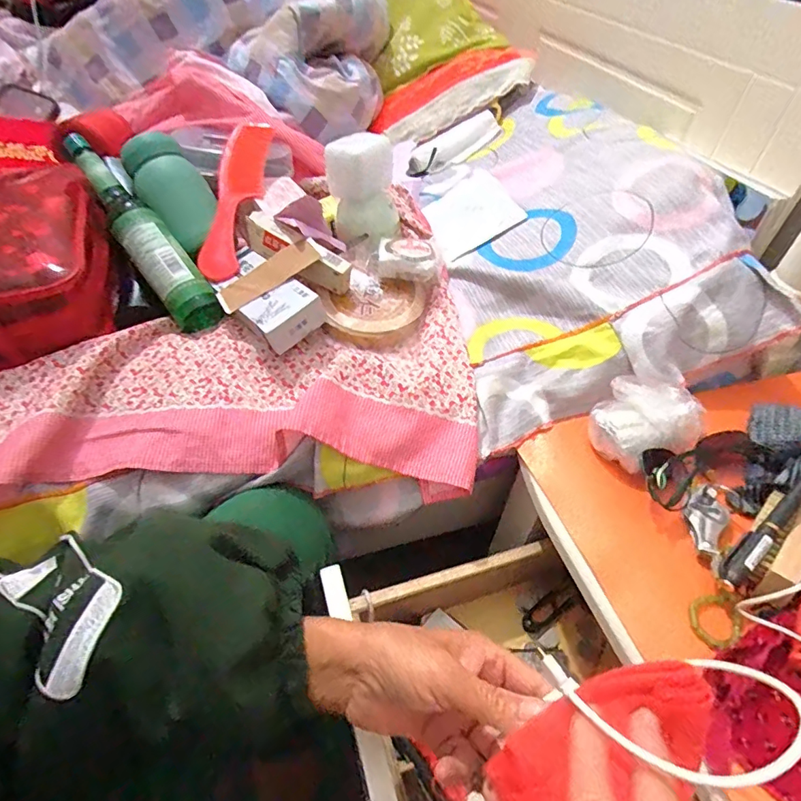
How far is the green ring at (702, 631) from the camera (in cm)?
33.9
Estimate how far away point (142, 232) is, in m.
0.476
